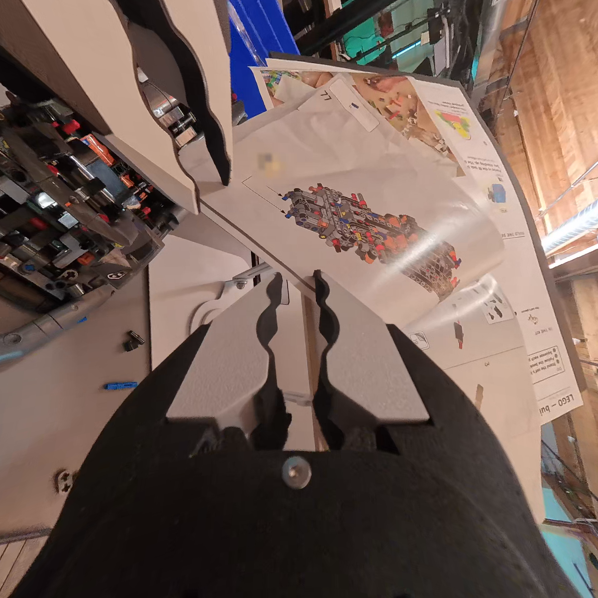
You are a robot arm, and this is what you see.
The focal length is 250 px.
Give me the depth of the spot at (217,88).
The depth is 0.126 m.
Work out how far the spot at (424,258) is from the camera's viewpoint.
Approximately 0.186 m.
Depth to the spot at (446,67), please.
1.705 m from the camera.
What depth does the camera see the spot at (272,63) at?
About 0.257 m from the camera.
